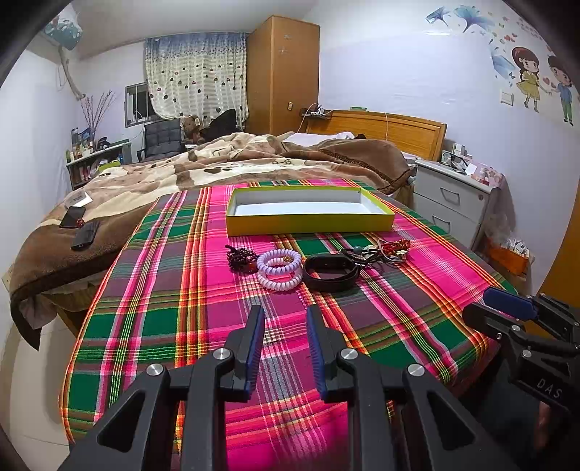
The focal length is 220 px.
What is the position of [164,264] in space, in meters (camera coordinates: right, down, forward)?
(-0.166, 0.015, 0.267)

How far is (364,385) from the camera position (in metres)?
0.061

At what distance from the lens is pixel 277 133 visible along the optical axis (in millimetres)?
2012

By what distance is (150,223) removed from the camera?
0.372 meters

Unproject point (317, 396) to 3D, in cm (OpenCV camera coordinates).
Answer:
(2.2, 10.5, 13.8)

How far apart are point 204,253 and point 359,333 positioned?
221 mm

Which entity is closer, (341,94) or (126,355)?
(126,355)

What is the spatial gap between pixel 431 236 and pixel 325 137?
159.5cm

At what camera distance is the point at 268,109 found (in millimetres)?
1891

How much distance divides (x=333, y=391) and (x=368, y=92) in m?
2.048

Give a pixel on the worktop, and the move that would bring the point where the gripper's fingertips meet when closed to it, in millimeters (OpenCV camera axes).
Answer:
(163, 290), offset (-143, 7, 95)

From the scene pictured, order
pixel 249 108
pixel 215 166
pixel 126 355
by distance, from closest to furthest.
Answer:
1. pixel 126 355
2. pixel 215 166
3. pixel 249 108

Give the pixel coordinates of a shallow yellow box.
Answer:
(308, 223)

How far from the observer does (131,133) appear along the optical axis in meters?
1.873

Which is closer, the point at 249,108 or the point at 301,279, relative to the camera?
the point at 301,279

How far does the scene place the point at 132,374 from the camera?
13.2cm

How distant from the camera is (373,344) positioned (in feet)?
0.578

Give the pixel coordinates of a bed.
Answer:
(144,180)

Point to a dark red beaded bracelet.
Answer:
(239, 258)

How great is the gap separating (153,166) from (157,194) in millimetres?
739

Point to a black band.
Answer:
(328, 273)

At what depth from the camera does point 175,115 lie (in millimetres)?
2006
